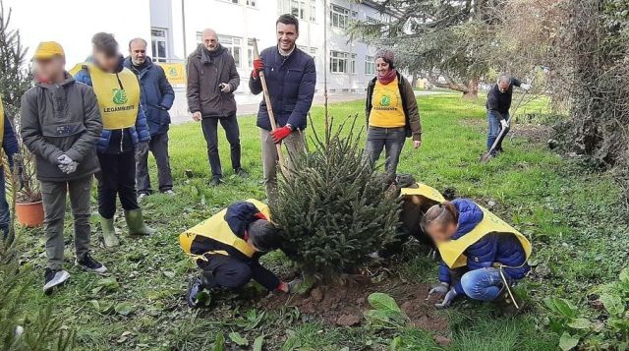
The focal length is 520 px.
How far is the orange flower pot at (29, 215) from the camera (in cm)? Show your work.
Edge pixels: (15, 214), (44, 214)
Physical size ≈ 29.1 cm
Size in the image = 44 − 15 = 29 px
Distance from the camera = focal length × physical size ÷ size in the image = 520 × 29.1 ÷ 29 = 521.8 cm
